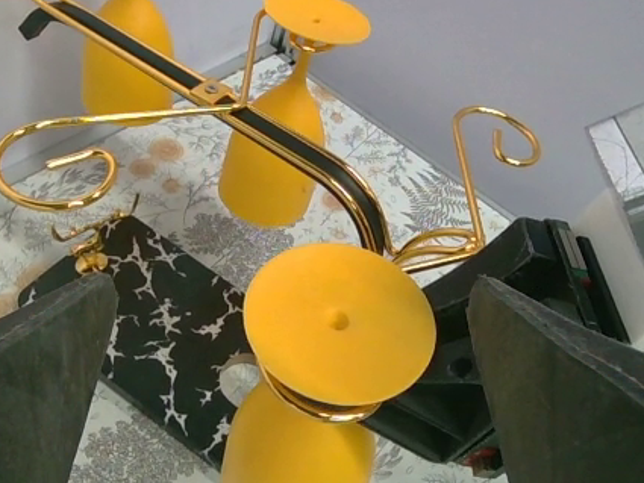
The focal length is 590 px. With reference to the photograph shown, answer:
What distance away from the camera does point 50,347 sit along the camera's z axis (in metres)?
0.113

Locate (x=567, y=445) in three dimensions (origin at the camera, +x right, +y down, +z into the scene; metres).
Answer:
(0.041, 0.034, 0.100)

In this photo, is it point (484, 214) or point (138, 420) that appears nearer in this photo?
point (138, 420)

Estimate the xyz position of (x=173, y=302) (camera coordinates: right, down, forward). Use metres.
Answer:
(-0.135, 0.055, 0.531)

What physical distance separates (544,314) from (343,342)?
0.366ft

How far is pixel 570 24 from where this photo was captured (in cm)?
65.6

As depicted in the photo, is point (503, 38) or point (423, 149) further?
point (423, 149)

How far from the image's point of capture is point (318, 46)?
0.379 metres

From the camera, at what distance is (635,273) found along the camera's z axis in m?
0.202

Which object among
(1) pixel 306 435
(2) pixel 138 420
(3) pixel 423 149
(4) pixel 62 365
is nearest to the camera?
(4) pixel 62 365

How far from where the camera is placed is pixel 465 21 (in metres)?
0.724

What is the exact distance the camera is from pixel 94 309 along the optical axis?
5.39 inches

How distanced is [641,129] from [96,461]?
43.3cm

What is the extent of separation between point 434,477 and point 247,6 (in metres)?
0.616

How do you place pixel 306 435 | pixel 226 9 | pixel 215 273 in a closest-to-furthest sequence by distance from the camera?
pixel 306 435
pixel 215 273
pixel 226 9

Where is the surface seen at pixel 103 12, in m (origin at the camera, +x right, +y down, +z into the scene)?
(-0.176, -0.184, 0.457)

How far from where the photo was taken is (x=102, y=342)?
0.469 feet

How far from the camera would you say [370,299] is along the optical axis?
238 millimetres

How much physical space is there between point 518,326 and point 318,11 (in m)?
0.335

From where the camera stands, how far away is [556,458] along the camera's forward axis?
10.4 cm

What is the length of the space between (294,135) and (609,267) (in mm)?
169

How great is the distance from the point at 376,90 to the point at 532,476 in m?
0.789

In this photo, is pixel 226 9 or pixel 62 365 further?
pixel 226 9
